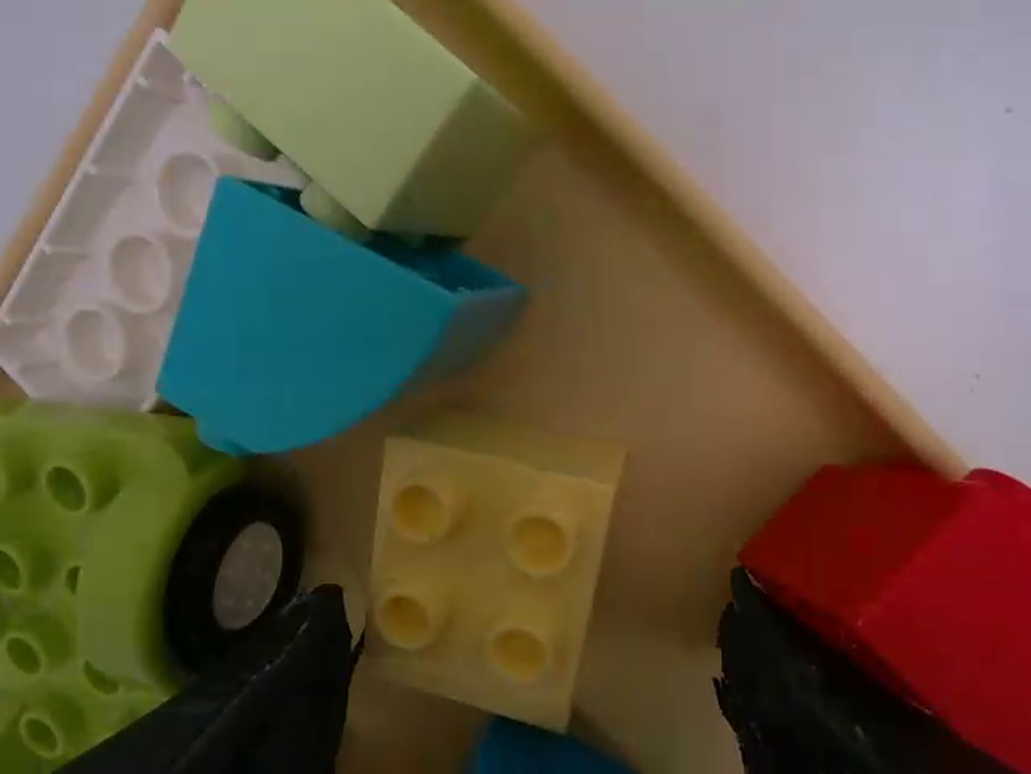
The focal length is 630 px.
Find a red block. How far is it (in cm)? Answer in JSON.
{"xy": [912, 582], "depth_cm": 6.4}
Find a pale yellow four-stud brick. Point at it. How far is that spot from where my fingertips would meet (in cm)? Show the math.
Where the fingertips would meet: at (532, 621), depth ≈ 9.5 cm
Pale yellow four-stud brick: at (492, 565), depth ≈ 8.6 cm
Ahead = object depth - fingertip depth = 8.6 - 9.5 = -0.9 cm
Right of the fingertips ≈ -0.6 cm
Down from the fingertips ≈ -1.1 cm
Distance = sqrt(ahead^2 + right^2 + down^2) = sqrt((-0.9)^2 + (-0.6)^2 + (-1.1)^2) = 1.5 cm
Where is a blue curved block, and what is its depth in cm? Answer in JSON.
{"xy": [305, 321], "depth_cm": 7.4}
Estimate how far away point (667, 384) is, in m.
0.10
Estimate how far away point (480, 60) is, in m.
0.09
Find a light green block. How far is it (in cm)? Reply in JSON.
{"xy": [348, 105], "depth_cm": 6.8}
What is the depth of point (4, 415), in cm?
9.9
